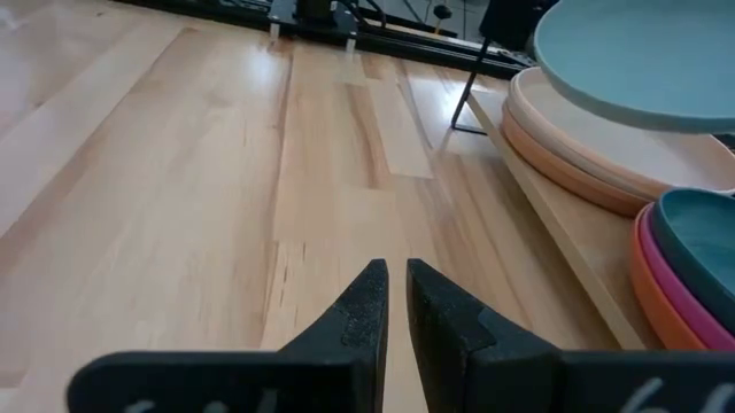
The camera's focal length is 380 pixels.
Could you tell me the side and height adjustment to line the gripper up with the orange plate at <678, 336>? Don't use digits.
twelve centimetres right, then five centimetres down

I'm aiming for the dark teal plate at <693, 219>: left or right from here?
right

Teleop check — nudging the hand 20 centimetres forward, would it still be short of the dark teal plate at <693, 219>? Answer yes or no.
no

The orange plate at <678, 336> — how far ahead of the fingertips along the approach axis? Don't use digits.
three centimetres

